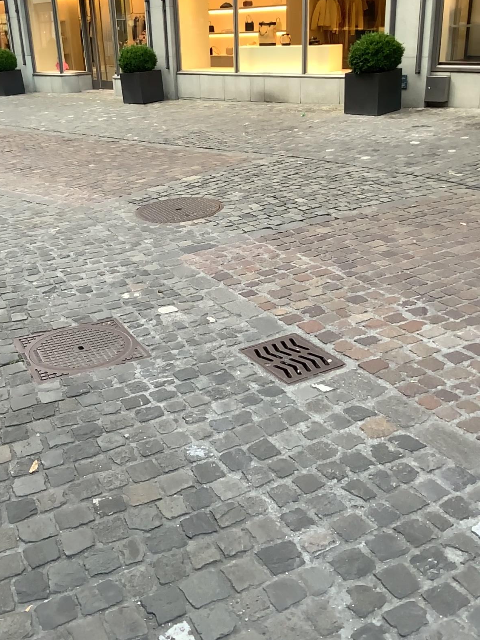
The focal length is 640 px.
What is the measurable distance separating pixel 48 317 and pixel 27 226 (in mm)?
1835

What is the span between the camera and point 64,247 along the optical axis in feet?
14.4

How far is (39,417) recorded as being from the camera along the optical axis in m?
2.42

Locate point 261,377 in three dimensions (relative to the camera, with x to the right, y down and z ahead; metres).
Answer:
(0.09, 0.24, 2.69)

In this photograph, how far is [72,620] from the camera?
1.58 m

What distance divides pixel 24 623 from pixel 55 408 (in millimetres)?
1010

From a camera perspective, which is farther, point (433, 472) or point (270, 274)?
point (270, 274)

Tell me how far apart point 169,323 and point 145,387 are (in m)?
0.64

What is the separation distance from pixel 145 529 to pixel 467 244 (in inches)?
117

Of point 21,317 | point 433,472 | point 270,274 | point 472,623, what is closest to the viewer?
point 472,623

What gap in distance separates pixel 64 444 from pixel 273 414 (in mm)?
762

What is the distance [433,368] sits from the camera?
2.68m

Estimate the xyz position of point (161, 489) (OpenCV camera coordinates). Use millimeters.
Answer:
(-247, 531, 2032)

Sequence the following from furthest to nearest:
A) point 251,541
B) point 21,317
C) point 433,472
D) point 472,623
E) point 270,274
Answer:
point 270,274, point 21,317, point 433,472, point 251,541, point 472,623

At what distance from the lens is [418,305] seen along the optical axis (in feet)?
10.7

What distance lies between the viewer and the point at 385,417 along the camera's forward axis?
93.1 inches

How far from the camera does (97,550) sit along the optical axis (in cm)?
179

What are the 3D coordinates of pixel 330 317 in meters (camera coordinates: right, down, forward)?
(0.45, -0.01, 3.21)

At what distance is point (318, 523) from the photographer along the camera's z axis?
187cm

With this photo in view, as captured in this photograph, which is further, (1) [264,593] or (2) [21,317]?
(2) [21,317]

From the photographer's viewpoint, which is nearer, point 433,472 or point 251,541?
point 251,541

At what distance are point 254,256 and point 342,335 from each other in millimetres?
1225

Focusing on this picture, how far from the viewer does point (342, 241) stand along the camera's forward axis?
424 cm
